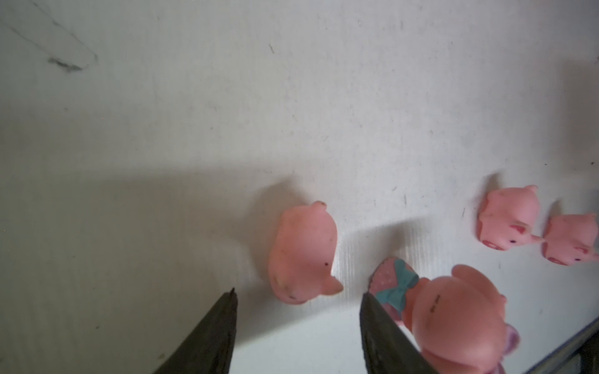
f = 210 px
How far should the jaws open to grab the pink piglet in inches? ~1.2 in
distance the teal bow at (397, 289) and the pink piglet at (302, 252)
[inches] ~2.8 in
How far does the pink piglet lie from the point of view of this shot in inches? ~3.6 in
